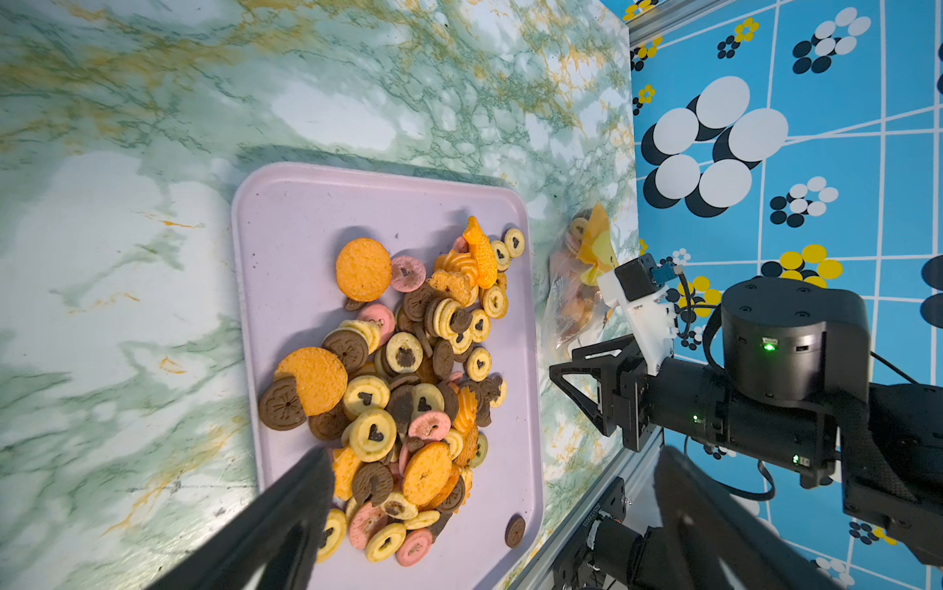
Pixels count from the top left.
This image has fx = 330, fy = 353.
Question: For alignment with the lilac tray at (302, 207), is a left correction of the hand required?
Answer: Yes

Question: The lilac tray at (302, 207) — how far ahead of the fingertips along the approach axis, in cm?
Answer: 15.7 cm

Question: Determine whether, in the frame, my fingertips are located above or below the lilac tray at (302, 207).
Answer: Below

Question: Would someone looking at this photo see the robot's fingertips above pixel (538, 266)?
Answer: No

